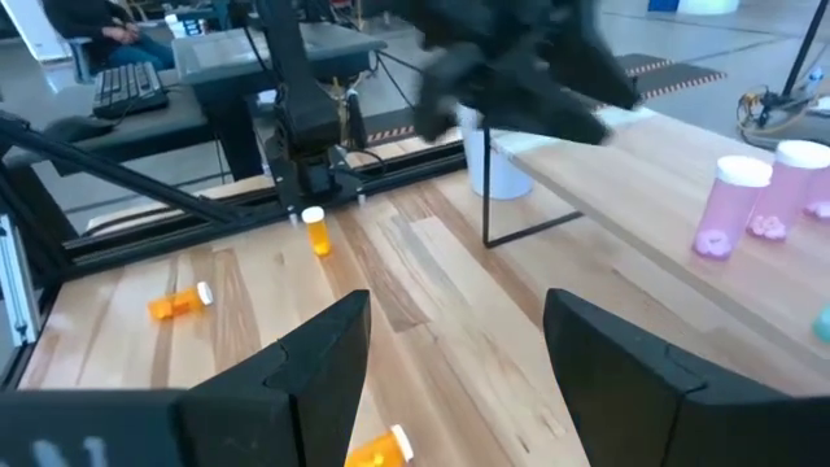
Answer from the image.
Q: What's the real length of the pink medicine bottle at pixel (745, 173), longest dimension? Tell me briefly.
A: close to 6.6 cm
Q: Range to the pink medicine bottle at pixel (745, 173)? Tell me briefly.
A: 24.6 cm or so.
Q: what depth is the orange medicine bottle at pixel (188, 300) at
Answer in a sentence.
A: It's 48.7 cm away.
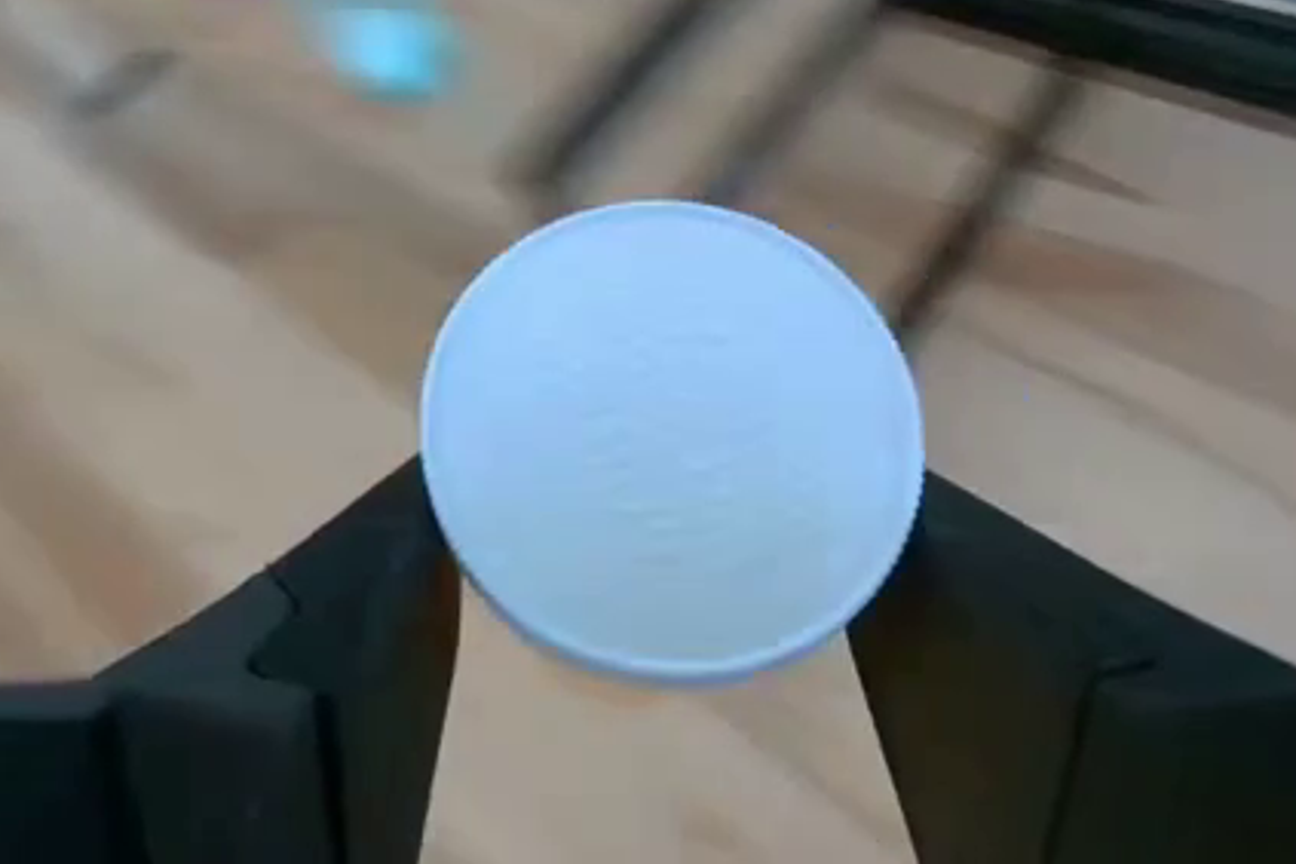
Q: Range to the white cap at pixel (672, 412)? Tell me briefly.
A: 9.1 cm or so.
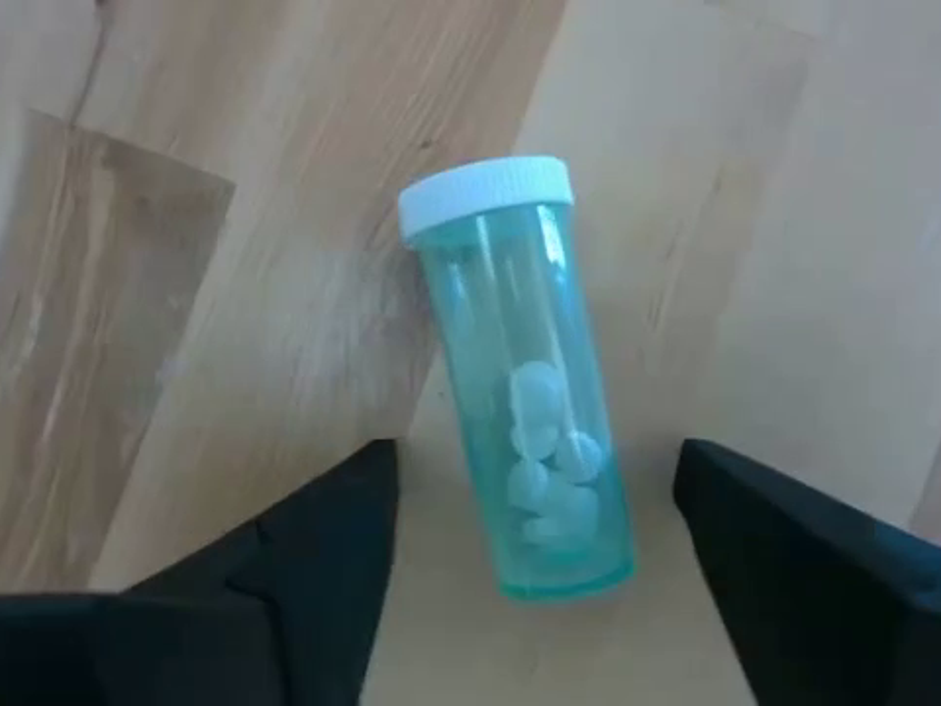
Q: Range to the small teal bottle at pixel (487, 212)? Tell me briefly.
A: 9.4 cm or so.
